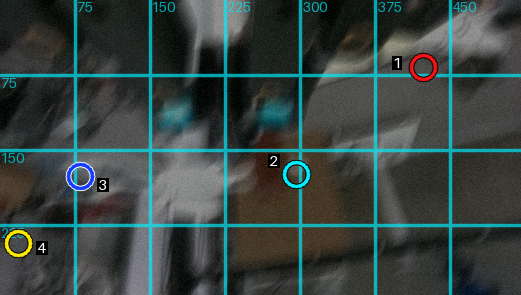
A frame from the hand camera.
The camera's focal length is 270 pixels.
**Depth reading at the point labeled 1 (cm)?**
158

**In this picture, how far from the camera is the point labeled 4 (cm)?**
246

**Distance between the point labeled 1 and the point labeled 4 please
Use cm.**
360

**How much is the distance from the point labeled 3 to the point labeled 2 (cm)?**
186

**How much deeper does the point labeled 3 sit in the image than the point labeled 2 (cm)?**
37

